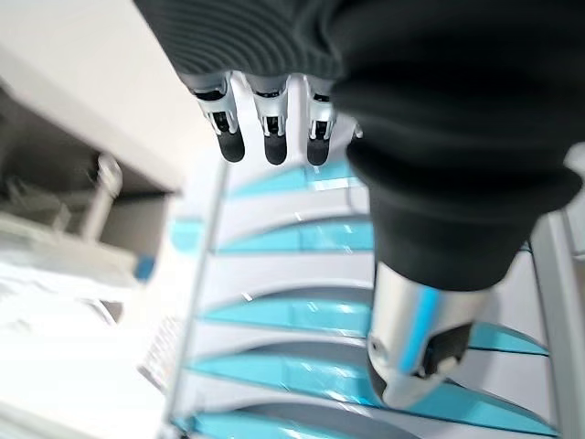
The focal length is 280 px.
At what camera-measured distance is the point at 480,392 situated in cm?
26.8

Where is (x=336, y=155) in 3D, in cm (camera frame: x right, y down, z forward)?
(7.7, -13.4, 44.3)

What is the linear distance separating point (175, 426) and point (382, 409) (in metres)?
0.28

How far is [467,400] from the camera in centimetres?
27.0

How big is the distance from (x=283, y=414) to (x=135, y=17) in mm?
897

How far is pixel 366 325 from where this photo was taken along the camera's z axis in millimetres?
331

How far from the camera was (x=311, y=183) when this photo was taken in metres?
0.45

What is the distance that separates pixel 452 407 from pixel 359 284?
147 mm

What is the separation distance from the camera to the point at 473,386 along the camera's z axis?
0.27 m

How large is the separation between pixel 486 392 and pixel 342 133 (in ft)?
1.24

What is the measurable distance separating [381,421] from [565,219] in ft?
0.91

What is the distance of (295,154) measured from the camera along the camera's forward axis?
1.600ft

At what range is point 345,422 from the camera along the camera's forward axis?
0.998 ft

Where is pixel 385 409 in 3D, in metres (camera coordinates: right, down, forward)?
(0.100, 0.172, 0.293)

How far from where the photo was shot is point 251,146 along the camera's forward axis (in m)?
0.55

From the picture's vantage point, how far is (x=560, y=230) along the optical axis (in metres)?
0.29

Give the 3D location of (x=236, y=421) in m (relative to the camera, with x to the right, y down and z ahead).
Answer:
(-0.064, 0.224, 0.356)

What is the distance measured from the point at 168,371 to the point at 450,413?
18.26 inches
